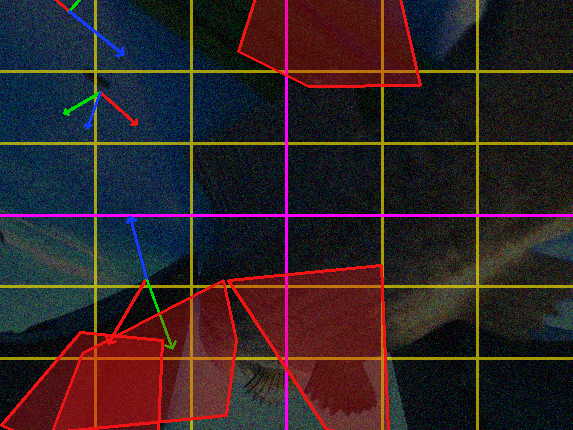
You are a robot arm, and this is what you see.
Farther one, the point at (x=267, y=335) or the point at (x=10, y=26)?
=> The point at (x=267, y=335).
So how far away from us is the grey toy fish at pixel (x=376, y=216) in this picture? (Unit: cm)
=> About 6.3 cm.
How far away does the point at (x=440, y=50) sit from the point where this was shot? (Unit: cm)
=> About 7.4 cm.
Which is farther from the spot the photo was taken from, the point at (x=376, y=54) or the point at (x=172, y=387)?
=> The point at (x=172, y=387).
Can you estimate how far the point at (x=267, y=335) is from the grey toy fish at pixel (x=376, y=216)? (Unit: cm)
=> About 5.6 cm.
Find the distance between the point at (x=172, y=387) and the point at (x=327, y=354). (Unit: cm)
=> About 5.5 cm.
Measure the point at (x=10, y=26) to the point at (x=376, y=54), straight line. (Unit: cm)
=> About 7.7 cm.
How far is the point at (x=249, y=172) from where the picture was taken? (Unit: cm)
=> About 9.1 cm.
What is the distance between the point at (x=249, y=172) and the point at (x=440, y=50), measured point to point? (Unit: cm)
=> About 5.2 cm.
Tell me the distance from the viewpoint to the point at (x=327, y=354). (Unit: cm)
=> About 9.3 cm.
